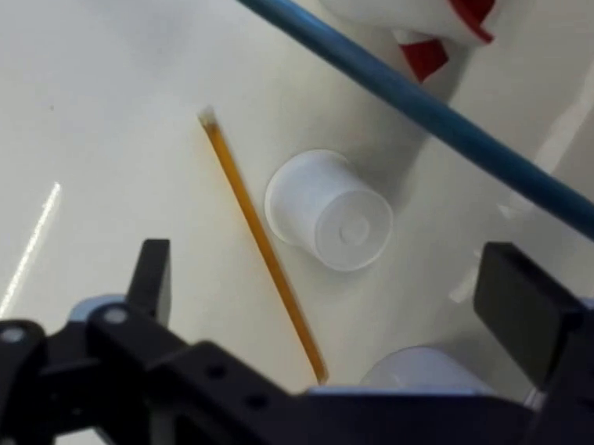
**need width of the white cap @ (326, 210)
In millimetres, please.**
40

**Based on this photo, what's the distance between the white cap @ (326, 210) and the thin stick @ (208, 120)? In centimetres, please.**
6.8

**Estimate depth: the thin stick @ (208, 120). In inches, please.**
10.3

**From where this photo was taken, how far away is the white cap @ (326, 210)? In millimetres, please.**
238

